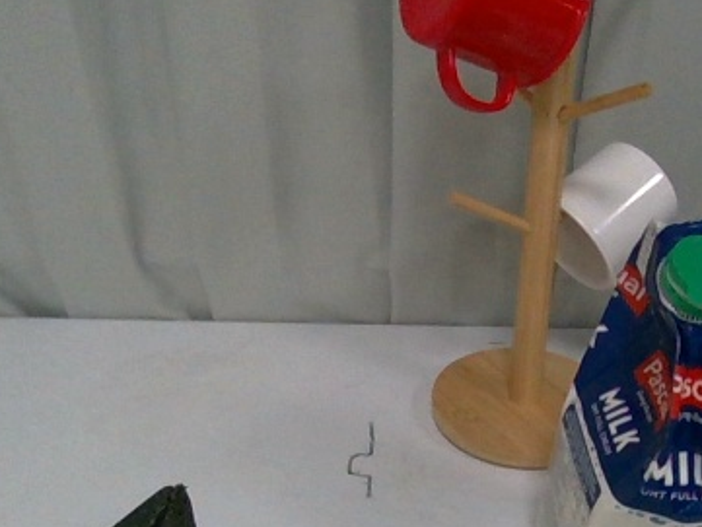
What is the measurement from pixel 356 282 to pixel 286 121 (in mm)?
139

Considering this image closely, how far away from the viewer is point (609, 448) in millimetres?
314

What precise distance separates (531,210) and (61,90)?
317mm

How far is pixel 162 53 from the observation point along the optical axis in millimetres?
525

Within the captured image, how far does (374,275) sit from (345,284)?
25 millimetres

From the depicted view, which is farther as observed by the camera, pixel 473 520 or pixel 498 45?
pixel 473 520

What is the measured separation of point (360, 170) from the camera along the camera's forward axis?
0.551 m

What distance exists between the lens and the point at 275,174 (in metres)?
0.556

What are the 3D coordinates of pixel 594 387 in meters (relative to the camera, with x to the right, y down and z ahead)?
(0.112, 0.057, 0.348)

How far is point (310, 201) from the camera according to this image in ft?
1.857

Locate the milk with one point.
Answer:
[640, 475]

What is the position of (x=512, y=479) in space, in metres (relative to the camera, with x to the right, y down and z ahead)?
(0.100, 0.133, 0.465)

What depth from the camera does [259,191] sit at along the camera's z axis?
56.2 cm

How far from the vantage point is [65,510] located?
46.2cm

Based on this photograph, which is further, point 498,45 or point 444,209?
point 444,209

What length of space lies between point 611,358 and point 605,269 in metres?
0.124

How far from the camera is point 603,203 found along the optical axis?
17.87 inches
